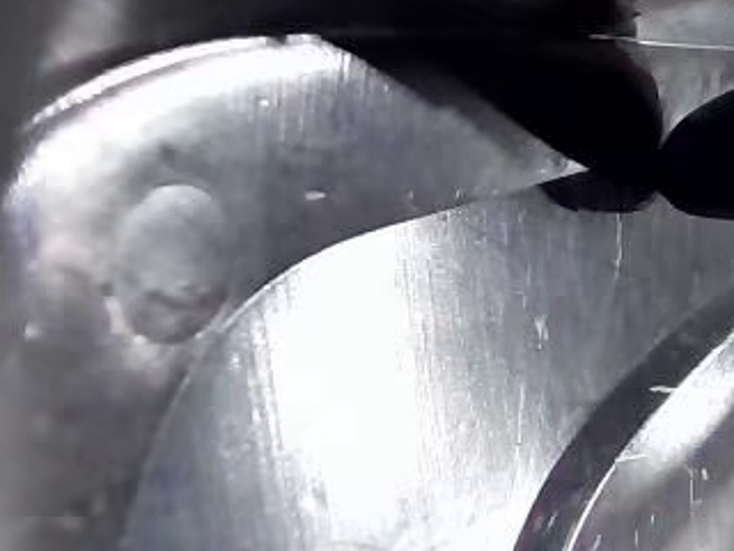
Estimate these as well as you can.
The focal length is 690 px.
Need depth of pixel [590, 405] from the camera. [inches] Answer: 4.0
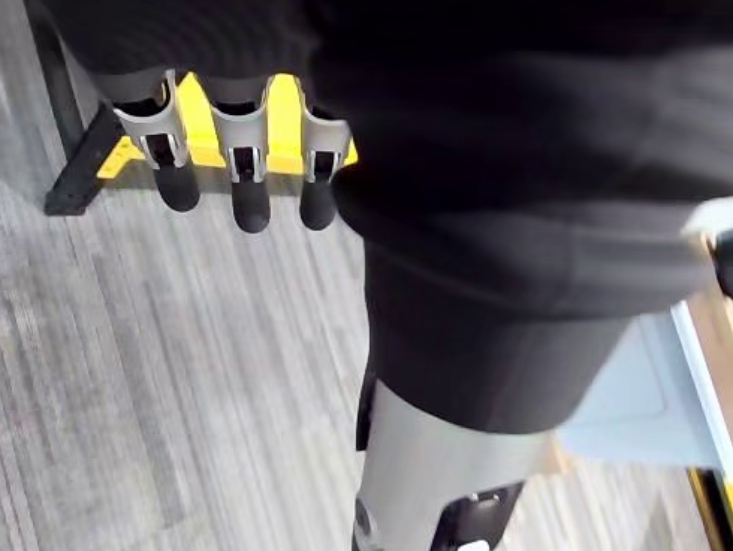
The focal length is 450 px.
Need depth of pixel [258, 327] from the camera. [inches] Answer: 30.5
